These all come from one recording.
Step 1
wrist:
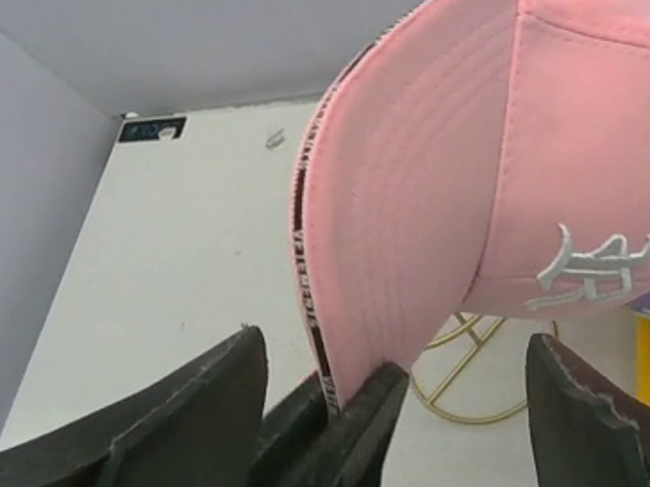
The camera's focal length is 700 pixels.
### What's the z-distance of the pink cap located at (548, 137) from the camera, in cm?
Around 21.7 cm

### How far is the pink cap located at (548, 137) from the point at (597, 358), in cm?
Around 40.7 cm

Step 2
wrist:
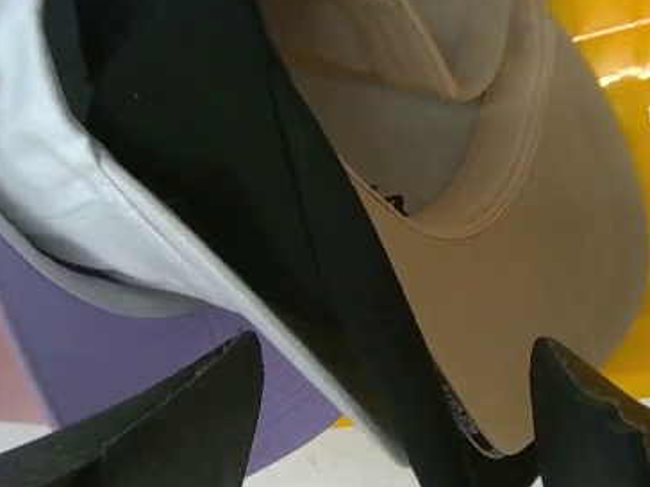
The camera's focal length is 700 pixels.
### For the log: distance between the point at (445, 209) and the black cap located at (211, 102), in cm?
Around 12.4 cm

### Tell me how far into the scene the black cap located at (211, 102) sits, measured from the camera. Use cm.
Around 17.5 cm

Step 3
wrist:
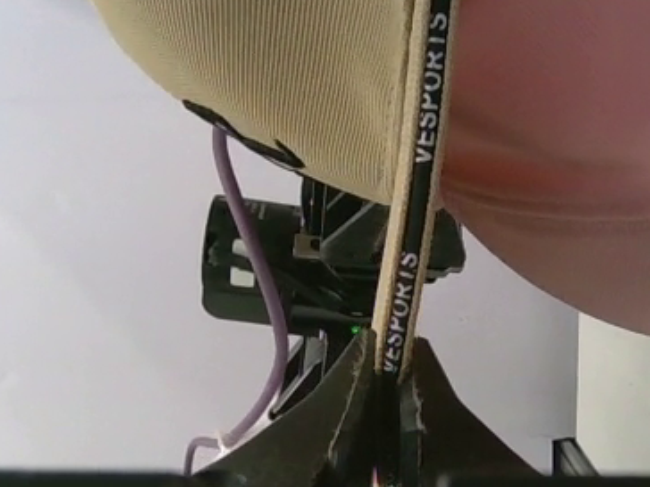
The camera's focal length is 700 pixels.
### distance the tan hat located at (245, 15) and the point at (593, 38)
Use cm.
Around 6.8 cm

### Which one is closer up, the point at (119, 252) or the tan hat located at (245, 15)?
The tan hat located at (245, 15)

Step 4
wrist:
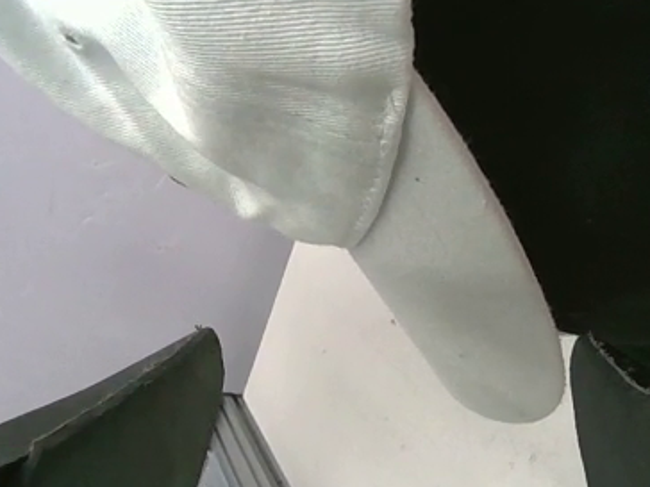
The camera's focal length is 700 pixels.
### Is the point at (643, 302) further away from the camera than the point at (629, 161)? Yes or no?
Yes

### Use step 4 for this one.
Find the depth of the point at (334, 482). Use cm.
Around 61.8 cm

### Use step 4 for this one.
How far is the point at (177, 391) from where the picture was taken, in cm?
Around 12.6 cm

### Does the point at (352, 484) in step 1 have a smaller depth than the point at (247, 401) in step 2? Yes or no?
No

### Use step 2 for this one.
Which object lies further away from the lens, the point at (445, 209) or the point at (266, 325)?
The point at (445, 209)

